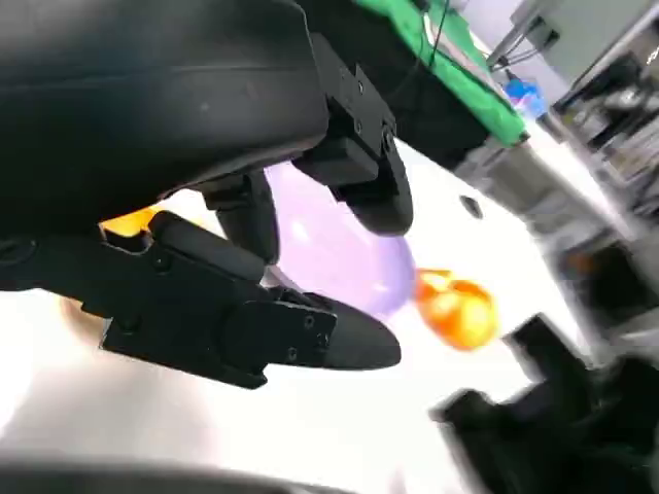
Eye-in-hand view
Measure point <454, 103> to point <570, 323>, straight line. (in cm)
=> About 56.0 centimetres apart.
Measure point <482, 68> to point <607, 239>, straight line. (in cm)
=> About 203.6 centimetres apart.
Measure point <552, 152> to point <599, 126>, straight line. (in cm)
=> About 188.2 centimetres apart.
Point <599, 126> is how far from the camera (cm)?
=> 273.8 centimetres from the camera.
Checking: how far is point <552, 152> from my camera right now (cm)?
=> Roughly 130.7 centimetres.
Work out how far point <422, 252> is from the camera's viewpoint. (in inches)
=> Around 20.7 inches.
